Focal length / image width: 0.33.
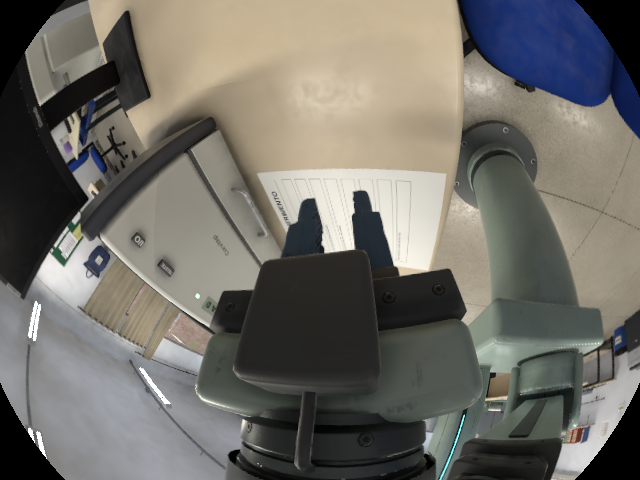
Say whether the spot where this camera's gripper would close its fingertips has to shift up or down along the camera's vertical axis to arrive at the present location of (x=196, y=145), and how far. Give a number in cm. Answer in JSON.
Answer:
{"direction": "up", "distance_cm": 11.8}

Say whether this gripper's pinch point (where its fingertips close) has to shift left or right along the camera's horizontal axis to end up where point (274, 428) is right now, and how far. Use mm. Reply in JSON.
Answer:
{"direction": "left", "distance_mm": 24}

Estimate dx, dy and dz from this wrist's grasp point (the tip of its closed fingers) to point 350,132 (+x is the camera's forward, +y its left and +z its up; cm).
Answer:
(7.5, -2.4, 10.8)

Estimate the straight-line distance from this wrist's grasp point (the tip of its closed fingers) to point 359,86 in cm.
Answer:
14.8

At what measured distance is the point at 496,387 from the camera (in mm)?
2007

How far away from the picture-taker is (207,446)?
6.730 feet

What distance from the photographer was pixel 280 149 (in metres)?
0.290

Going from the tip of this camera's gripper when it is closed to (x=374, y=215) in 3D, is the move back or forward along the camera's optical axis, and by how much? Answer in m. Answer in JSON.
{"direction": "back", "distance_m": 0.039}

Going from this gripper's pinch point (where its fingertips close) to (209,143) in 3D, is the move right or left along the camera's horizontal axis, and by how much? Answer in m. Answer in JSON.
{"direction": "left", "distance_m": 0.186}

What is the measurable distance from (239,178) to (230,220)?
0.078 m

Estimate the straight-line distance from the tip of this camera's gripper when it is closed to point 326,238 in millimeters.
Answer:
258

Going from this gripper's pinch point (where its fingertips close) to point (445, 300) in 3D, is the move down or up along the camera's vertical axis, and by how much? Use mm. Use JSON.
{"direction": "down", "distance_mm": 42}

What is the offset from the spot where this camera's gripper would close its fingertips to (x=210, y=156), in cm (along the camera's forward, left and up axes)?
(12.8, 18.5, 10.9)

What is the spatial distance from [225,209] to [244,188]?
0.058m

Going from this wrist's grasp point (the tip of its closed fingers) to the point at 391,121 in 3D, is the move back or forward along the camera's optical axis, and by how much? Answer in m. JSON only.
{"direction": "forward", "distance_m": 0.044}

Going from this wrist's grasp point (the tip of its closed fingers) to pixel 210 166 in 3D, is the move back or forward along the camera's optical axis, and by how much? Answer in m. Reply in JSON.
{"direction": "forward", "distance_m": 0.133}

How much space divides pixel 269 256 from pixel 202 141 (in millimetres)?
287

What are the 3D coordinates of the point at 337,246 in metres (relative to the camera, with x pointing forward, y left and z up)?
(0.420, -0.035, -0.013)

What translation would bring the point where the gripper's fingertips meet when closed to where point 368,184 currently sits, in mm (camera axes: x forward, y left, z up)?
(124, -54, 54)

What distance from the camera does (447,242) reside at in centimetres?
120.8
